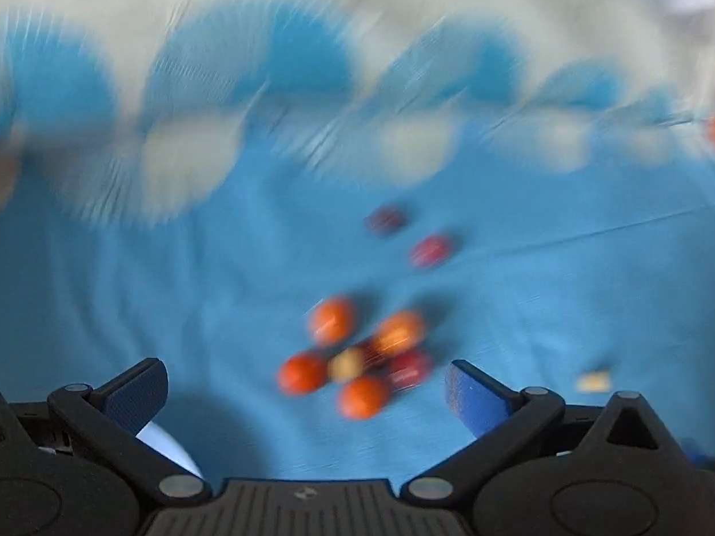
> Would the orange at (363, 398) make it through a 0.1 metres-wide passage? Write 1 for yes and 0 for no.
1
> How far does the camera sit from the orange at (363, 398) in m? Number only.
0.351
